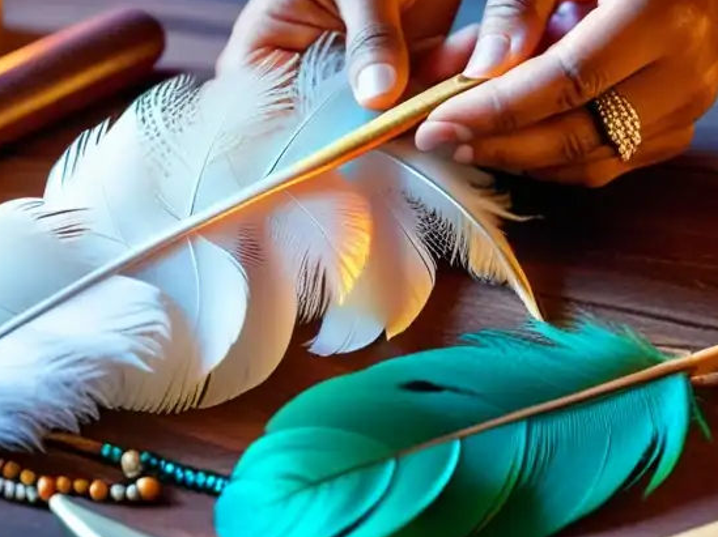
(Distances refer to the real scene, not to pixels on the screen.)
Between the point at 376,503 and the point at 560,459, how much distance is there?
0.31ft

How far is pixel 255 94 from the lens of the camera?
2.93ft

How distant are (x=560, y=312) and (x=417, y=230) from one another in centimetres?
9

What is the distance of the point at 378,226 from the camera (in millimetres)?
861

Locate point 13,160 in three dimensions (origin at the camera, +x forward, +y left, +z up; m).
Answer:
(0.97, 0.21, 0.07)

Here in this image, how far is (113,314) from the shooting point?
78cm

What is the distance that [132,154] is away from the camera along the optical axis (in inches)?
34.0

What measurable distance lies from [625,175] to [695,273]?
0.35ft

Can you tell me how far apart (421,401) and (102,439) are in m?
0.15

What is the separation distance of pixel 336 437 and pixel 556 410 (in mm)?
111

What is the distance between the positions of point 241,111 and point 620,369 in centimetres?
27

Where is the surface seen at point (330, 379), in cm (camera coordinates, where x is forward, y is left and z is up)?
(77, 1, -5)

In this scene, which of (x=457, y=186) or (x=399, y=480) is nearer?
(x=399, y=480)

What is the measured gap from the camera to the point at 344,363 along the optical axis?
80 centimetres

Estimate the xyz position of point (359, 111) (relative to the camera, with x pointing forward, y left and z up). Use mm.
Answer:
(892, 0, 90)

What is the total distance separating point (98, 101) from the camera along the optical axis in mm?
1021

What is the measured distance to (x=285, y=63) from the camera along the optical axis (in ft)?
3.05

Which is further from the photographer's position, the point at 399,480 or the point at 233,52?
the point at 233,52

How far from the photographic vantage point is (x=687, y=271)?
87cm

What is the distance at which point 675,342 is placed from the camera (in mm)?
812

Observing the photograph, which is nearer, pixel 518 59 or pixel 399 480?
pixel 399 480
